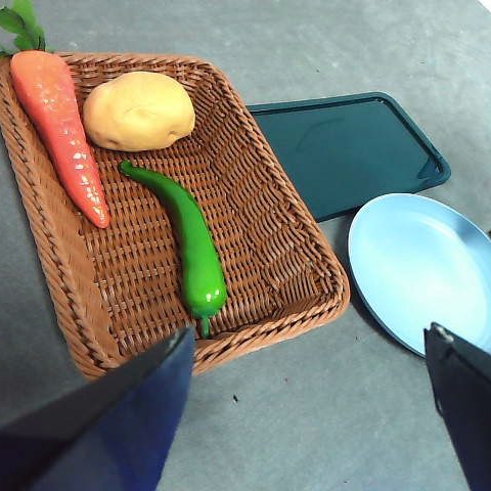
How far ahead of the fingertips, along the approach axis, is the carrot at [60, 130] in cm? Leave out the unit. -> 23.7
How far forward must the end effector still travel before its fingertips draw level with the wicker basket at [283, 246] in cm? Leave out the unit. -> 25.1
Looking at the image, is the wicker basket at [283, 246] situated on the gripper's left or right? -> left
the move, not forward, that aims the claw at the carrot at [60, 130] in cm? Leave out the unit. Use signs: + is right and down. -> [-18.5, -3.1]
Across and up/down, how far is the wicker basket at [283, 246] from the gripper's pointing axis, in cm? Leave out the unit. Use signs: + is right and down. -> [-2.3, 6.5]
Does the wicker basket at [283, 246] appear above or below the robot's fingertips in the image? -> above
